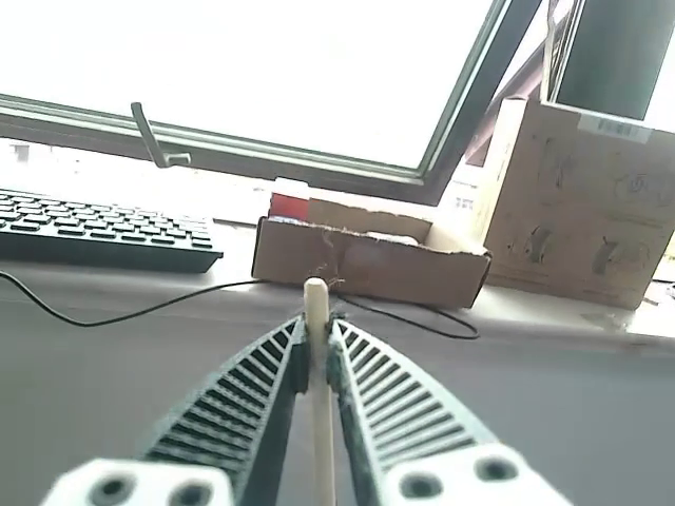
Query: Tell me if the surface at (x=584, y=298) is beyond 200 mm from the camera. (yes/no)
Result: yes
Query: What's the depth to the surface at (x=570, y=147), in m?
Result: 0.449
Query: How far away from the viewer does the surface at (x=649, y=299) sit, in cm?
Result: 56.1
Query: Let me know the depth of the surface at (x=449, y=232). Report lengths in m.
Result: 0.456
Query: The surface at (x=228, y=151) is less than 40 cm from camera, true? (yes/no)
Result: no
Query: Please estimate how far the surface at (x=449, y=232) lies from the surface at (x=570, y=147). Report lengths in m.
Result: 0.136
